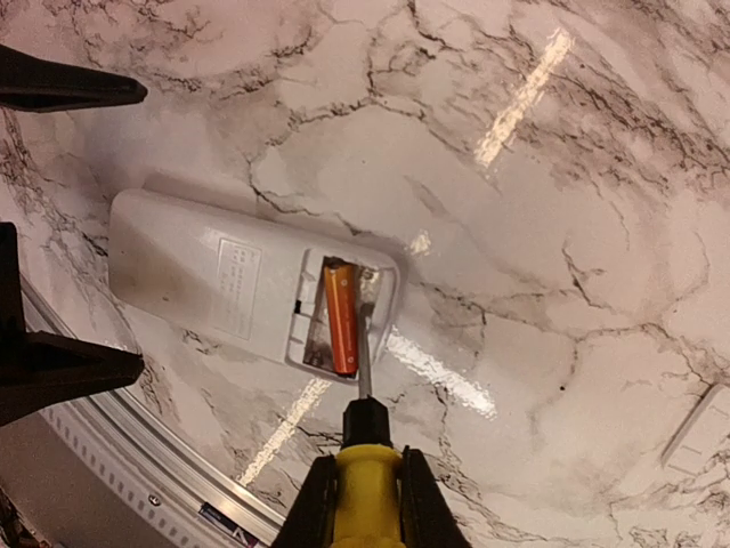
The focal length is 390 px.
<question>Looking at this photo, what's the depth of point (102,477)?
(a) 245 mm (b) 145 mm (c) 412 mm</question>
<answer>(a)</answer>
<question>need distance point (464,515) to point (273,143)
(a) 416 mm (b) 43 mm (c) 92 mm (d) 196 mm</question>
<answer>(d)</answer>
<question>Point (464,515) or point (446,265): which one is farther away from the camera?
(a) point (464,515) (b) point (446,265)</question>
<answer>(a)</answer>
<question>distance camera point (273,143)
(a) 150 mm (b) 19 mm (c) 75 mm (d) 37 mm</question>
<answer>(a)</answer>
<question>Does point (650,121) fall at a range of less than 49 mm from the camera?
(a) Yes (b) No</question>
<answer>(b)</answer>
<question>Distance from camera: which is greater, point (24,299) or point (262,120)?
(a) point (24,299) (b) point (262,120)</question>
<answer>(a)</answer>
